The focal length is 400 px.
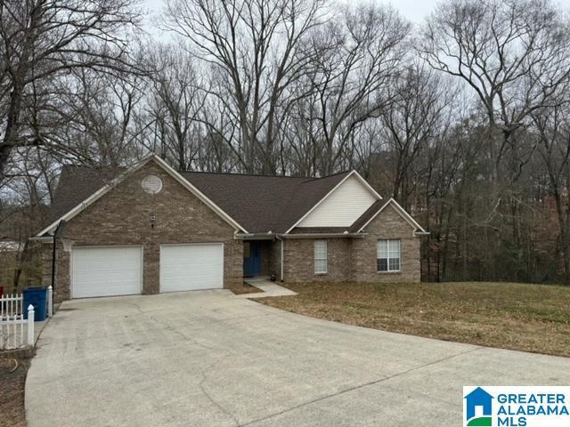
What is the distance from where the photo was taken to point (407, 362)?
681cm

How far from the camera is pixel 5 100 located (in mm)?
9562

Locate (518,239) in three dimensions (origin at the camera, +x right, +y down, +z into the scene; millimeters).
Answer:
(18039, 2027, 30578)

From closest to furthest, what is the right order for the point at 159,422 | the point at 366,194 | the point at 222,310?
the point at 159,422 < the point at 222,310 < the point at 366,194

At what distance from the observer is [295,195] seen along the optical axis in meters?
23.8

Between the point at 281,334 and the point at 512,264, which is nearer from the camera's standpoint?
the point at 281,334

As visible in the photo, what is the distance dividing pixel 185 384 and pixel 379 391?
9.59ft

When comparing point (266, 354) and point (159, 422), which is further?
point (266, 354)

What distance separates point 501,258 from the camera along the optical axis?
1198 inches

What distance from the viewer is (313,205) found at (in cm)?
2072

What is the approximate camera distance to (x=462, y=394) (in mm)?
5352

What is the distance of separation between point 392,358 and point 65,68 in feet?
33.9

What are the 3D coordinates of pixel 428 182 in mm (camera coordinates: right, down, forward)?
(11898, -2542, 32781)

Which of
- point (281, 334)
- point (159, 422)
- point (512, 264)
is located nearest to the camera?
point (159, 422)

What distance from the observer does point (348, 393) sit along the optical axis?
5.49 metres

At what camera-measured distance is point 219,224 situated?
17.5m

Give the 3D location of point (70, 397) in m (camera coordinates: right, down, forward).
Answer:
(-3.16, 2.71, 5.84)

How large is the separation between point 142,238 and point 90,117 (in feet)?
22.9

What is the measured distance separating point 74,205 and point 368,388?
541 inches

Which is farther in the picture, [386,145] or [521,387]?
[386,145]

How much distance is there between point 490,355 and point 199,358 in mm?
5338

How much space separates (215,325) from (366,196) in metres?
13.8

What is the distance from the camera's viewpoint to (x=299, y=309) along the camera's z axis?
12.8m
